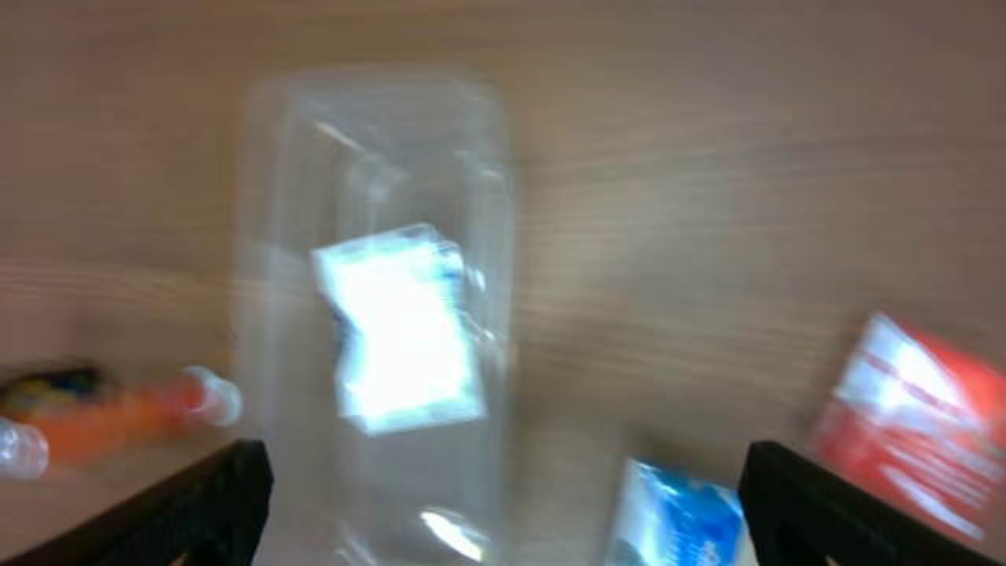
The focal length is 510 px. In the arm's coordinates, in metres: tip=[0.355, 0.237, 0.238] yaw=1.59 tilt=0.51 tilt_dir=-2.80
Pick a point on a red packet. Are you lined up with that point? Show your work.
Red packet: pixel (909, 434)
Where the gripper would land: (565, 352)
Gap right in the picture ≈ 0.187 m
Gap up in the picture ≈ -0.040 m
Picture right, in the arm's axes = (cos(yaw), sin(yaw)) = (cos(1.59), sin(1.59)) = (-0.019, 1.000)
Picture up, in the arm's axes = (-sin(yaw), cos(yaw)) = (-1.000, -0.019)
Move = gap right × picture right + gap up × picture up = 0.187 × (-0.019, 1.000) + (-0.040) × (-1.000, -0.019) = (0.036, 0.188) m
New position = tip + move = (0.355, 0.237) + (0.036, 0.188) = (0.391, 0.425) m
Length of the move = √(0.036² + 0.188²) = 0.191 m
Lined up (within 0.02 m)? 0.191 ≥ 0.02, so no
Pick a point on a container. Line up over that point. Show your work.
Container: pixel (374, 154)
Where the gripper would land: (565, 352)
Gap right in the picture ≈ -0.136 m
Gap up in the picture ≈ 0.139 m
Picture right, in the arm's axes = (cos(yaw), sin(yaw)) = (cos(1.59), sin(1.59)) = (-0.019, 1.000)
Picture up, in the arm's axes = (-sin(yaw), cos(yaw)) = (-1.000, -0.019)
Move = gap right × picture right + gap up × picture up = -0.136 × (-0.019, 1.000) + 0.139 × (-1.000, -0.019) = (-0.136, -0.139) m
New position = tip + move = (0.355, 0.237) + (-0.136, -0.139) = (0.219, 0.098) m
Length of the move = √((-0.136)² + (-0.139)²) = 0.194 m
Lined up already (within 0.02 m)? 0.194 ≥ 0.02, so no
